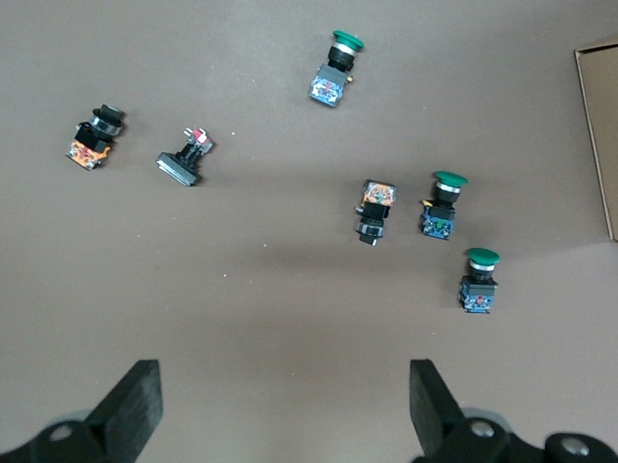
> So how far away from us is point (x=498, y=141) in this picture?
51.1 cm
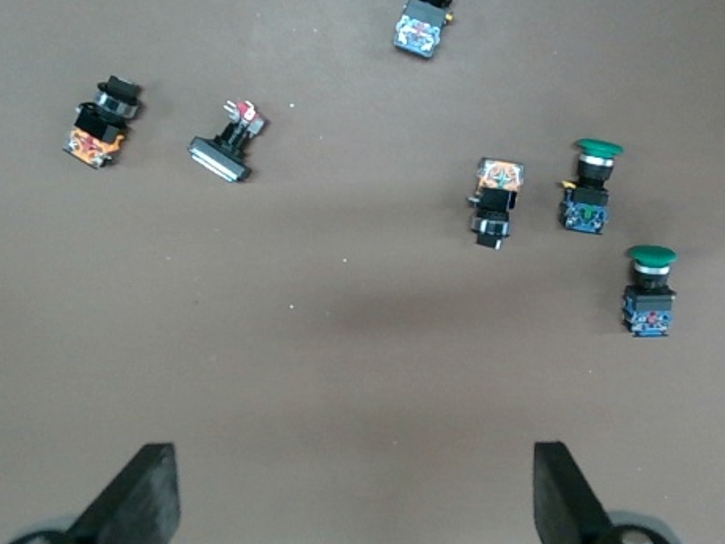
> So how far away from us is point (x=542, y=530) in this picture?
14.0 cm
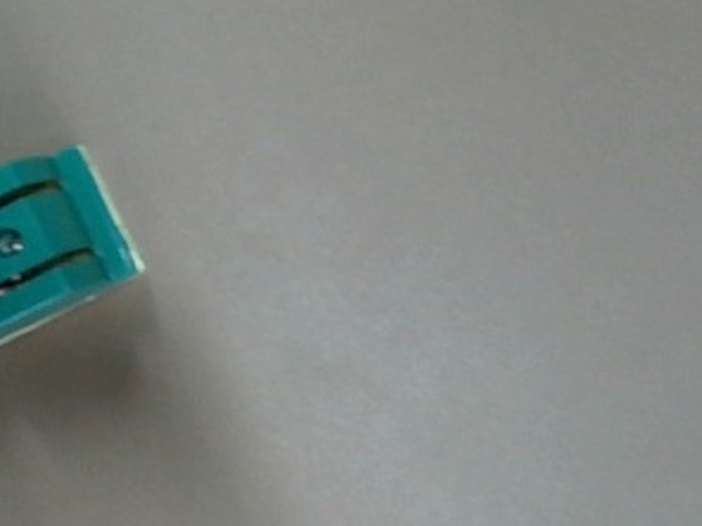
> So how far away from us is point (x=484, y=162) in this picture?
32.0 cm
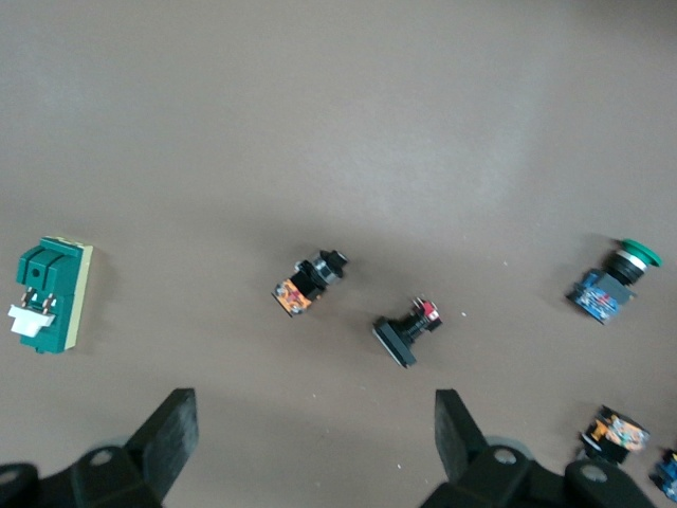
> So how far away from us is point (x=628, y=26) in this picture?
37.6 cm
